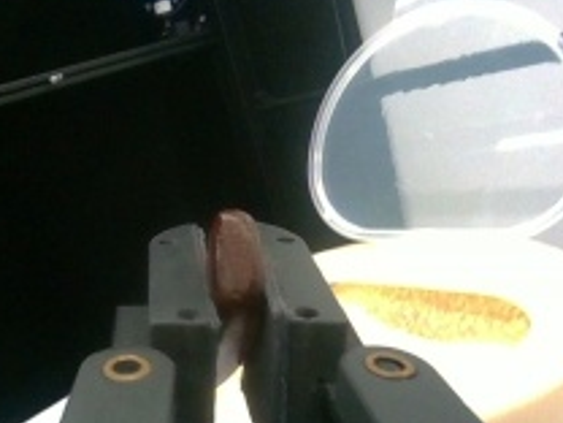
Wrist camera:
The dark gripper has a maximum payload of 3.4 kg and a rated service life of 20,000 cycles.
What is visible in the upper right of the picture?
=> It is a clear, rounded object with a pale rim, resembling a transparent lid or container.
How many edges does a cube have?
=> Twelve edges
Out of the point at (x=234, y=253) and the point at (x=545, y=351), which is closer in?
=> the point at (x=234, y=253)
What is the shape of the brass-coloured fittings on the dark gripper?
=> Round, like rings
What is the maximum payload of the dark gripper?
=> 3.4 kg
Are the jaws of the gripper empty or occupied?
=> Occupied
